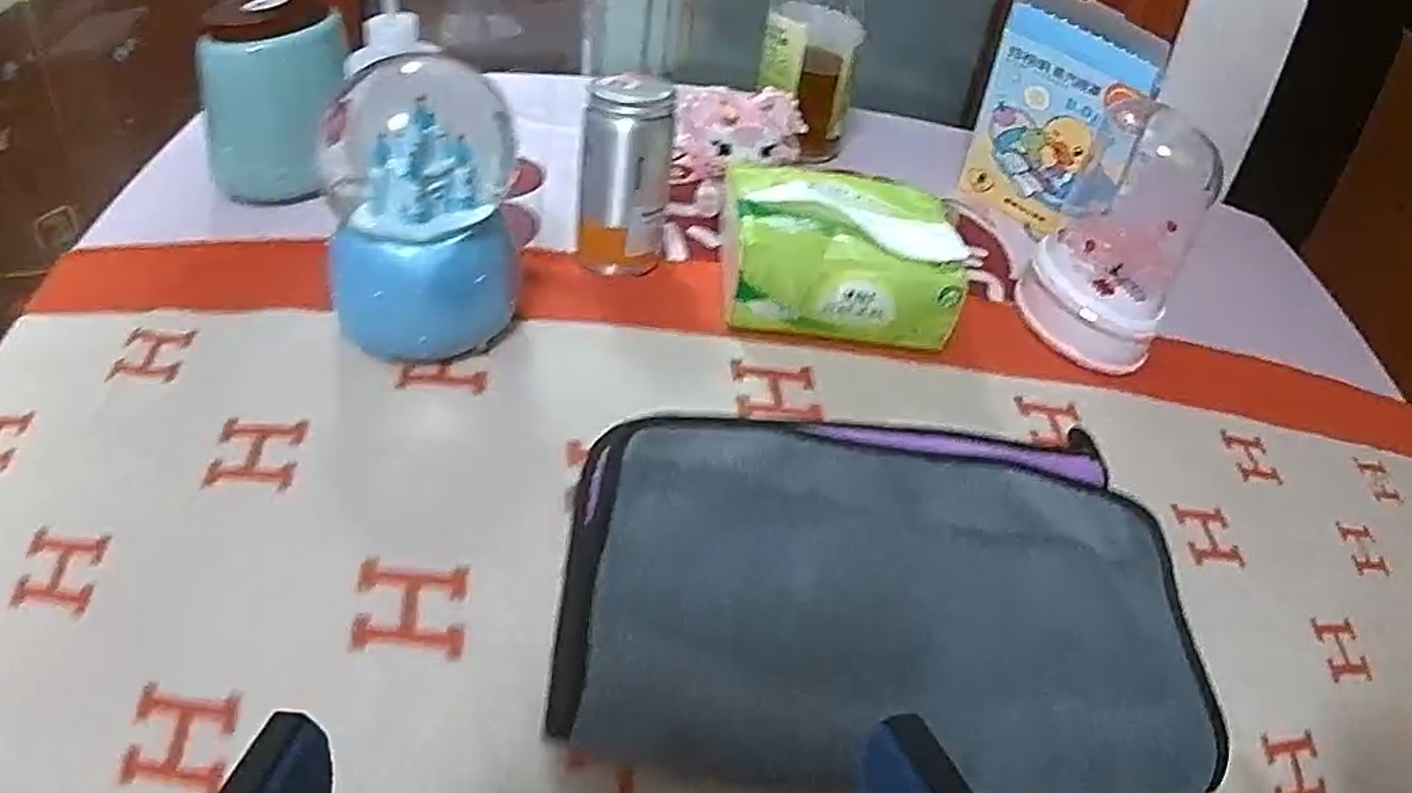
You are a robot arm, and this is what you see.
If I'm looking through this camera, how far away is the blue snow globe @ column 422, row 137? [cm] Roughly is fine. About 36 centimetres.
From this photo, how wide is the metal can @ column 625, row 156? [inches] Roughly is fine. About 2 inches.
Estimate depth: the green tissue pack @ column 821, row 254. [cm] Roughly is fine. About 42 centimetres.
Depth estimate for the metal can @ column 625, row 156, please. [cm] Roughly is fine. About 43 centimetres.
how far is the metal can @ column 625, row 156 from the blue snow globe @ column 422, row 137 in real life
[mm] About 122 millimetres.
